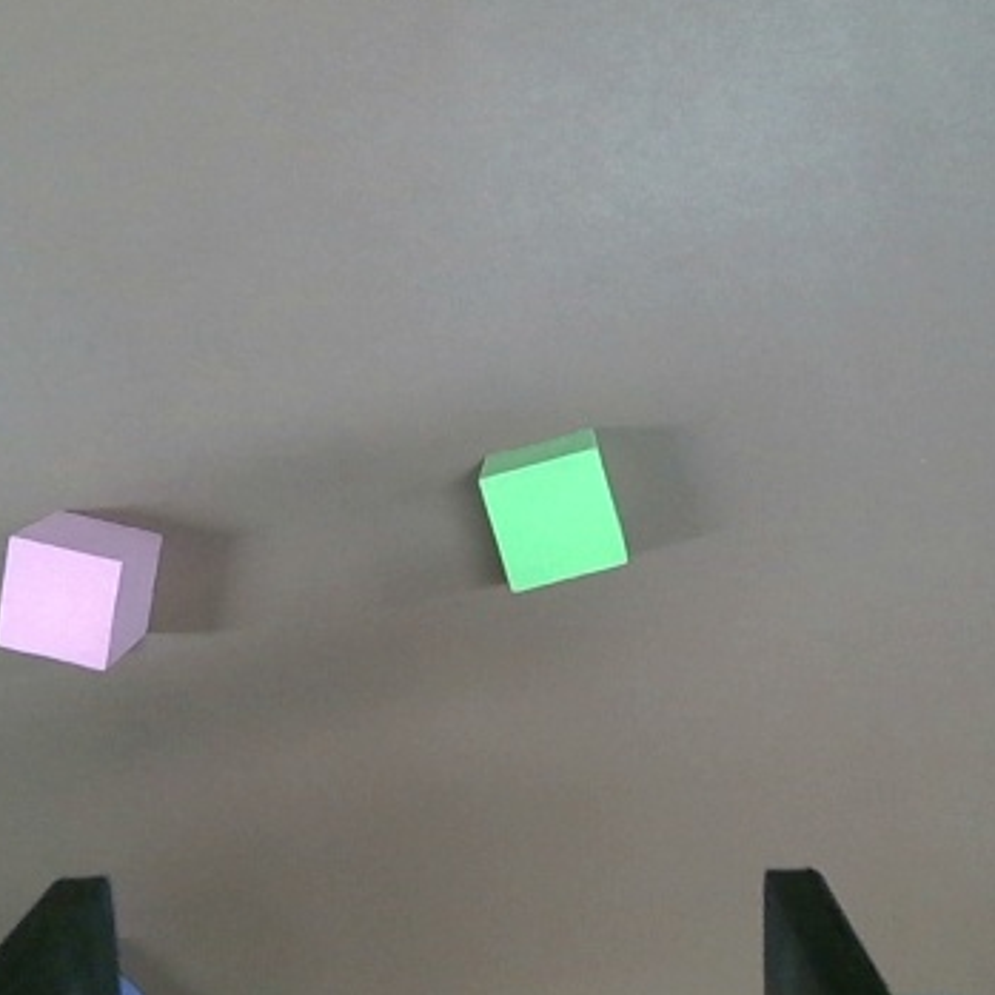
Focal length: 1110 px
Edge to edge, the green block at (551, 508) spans 6.0 cm.
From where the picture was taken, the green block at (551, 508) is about 54.1 cm away.
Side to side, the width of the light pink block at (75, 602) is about 7.5 cm.
